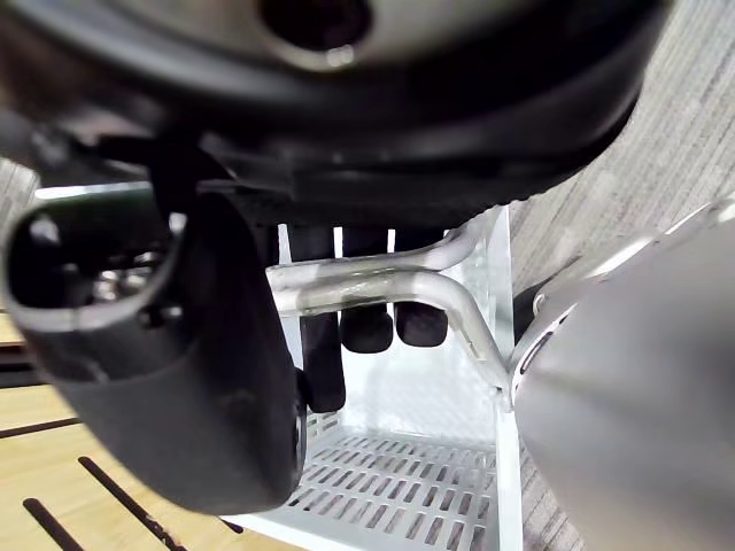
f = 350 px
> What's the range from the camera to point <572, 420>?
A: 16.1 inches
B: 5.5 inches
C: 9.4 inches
B: 5.5 inches
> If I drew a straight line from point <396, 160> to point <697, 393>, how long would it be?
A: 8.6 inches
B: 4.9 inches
B: 4.9 inches
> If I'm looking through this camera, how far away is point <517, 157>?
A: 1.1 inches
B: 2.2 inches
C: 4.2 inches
B: 2.2 inches
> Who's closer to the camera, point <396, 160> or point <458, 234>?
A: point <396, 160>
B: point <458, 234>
A: point <396, 160>
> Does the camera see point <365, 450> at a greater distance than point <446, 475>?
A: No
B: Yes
B: Yes
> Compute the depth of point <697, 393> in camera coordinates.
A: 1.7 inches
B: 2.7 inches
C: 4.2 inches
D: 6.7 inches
C: 4.2 inches
